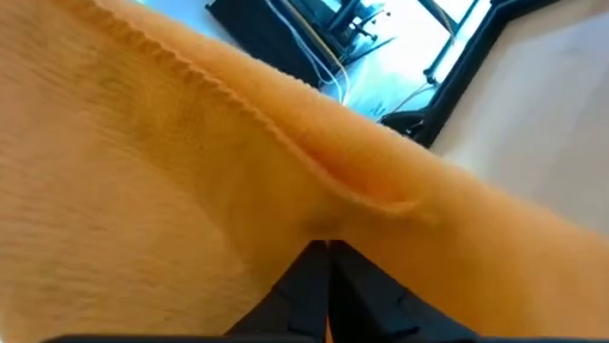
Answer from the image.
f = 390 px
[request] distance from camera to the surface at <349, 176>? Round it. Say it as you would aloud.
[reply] four inches
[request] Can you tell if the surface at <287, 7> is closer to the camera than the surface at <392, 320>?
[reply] no
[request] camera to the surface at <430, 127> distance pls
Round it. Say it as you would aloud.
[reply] sixteen inches
